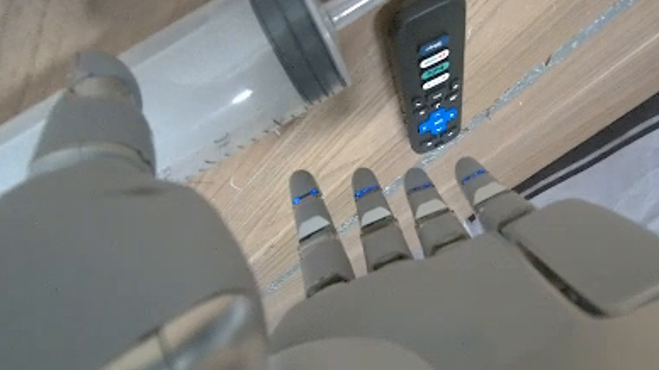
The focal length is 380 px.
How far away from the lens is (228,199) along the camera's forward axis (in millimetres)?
284

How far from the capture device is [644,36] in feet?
0.944

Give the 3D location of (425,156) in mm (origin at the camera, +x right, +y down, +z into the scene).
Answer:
(89, -24, 336)

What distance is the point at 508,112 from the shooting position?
32.1cm

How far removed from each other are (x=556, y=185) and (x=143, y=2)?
51.2cm

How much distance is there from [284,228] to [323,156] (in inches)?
4.19

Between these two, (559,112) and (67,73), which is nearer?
(67,73)

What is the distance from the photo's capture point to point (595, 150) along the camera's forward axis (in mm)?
454

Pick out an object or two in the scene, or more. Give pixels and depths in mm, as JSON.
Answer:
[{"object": "black TV remote", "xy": [427, 67], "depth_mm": 194}]

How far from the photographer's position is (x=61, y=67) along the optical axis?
161 mm

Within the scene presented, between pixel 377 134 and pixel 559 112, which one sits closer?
pixel 377 134

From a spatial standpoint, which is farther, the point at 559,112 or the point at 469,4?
the point at 559,112

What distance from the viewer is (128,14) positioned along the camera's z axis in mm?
150

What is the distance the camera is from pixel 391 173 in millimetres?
342

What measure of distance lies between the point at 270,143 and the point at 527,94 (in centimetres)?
21.9

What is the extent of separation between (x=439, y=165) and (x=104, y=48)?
28.5cm

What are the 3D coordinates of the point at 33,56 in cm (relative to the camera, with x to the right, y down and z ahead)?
(-10.6, -4.3, 15.4)

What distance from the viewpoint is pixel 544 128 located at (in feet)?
1.250
